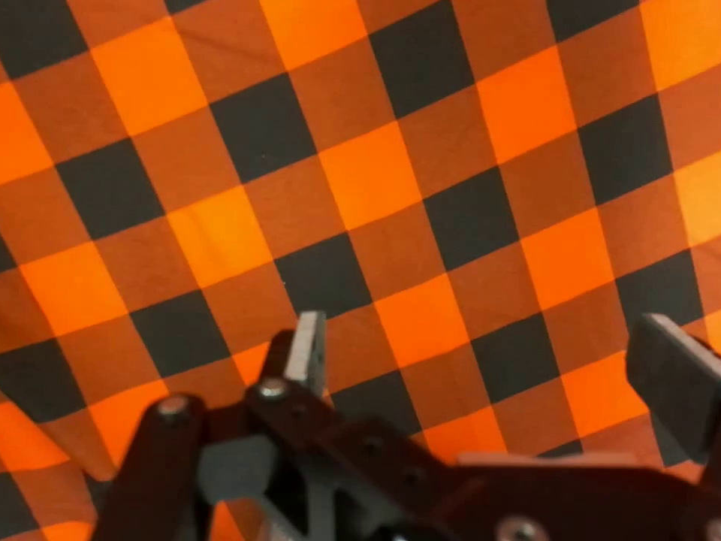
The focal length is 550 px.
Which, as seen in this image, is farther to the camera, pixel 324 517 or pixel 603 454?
pixel 603 454

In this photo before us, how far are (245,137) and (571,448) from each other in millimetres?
238

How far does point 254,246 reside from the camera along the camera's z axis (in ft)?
0.893

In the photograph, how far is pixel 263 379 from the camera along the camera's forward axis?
0.118 meters

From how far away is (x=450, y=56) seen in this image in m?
0.249

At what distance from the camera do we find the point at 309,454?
9.6cm

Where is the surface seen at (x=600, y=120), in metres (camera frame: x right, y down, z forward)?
(0.112, -0.070, 0.256)

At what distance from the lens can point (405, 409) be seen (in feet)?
0.970

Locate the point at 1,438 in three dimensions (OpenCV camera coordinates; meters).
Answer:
(-0.196, 0.092, 0.305)

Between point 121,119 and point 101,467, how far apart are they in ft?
0.611

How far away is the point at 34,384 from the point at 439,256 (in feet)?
0.723

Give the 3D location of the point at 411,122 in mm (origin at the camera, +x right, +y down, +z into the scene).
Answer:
(24, -69, 257)

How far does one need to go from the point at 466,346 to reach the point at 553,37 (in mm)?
153

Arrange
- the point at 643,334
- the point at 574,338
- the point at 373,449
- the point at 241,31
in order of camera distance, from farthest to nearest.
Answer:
the point at 574,338, the point at 241,31, the point at 643,334, the point at 373,449

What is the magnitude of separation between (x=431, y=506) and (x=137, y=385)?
24.9 cm

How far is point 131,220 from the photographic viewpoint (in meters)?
0.269

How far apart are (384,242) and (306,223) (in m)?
0.039

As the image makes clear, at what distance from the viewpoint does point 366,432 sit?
0.095m

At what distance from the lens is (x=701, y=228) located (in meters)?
0.269

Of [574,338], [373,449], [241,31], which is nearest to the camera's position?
[373,449]

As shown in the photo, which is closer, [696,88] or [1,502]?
[696,88]

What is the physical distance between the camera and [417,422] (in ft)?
0.977

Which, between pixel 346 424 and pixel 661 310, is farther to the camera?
pixel 661 310
